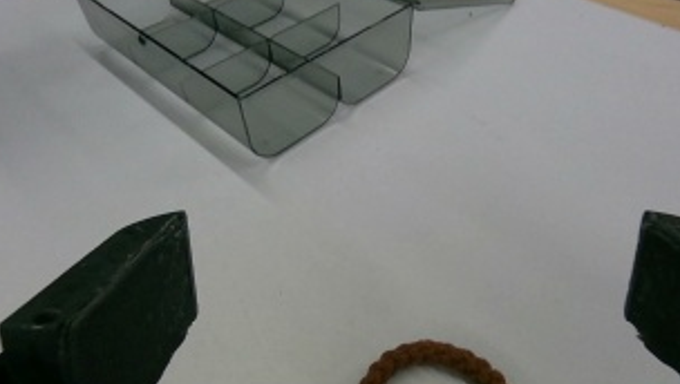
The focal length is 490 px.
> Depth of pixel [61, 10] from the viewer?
0.393 m.
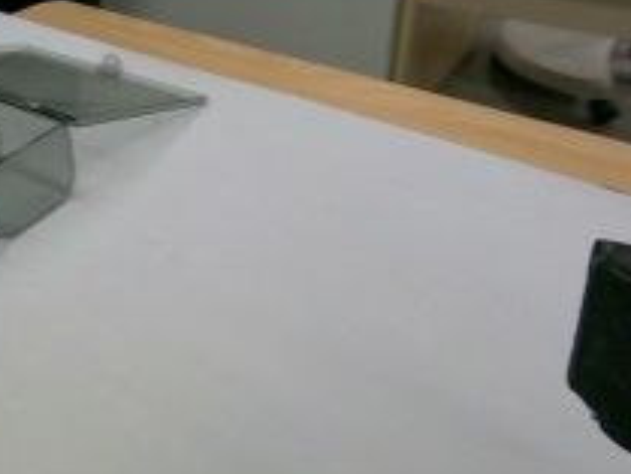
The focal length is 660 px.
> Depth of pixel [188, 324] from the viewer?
0.275 m.
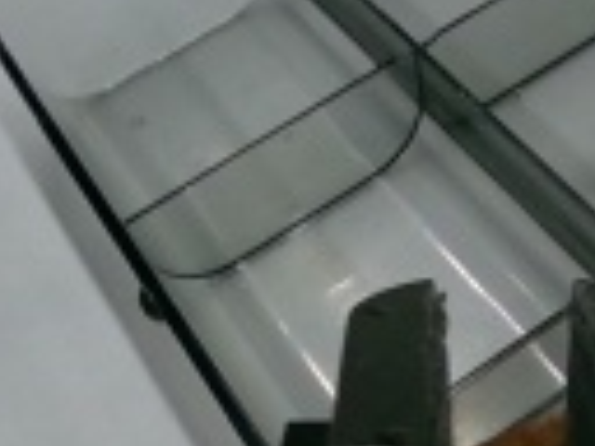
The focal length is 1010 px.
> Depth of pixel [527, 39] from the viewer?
0.190 m.
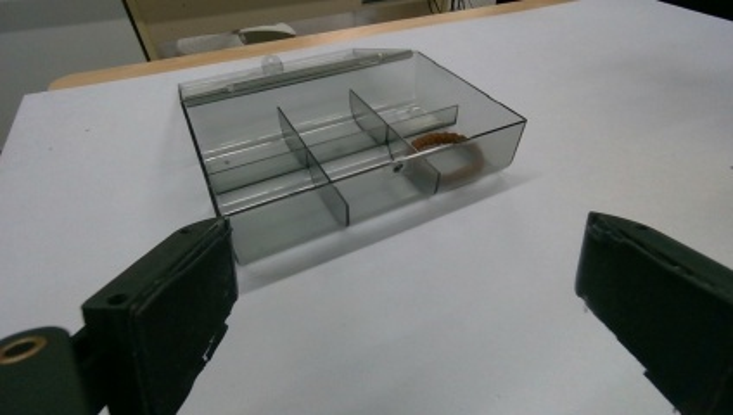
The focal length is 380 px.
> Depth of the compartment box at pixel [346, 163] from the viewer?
0.257 m.
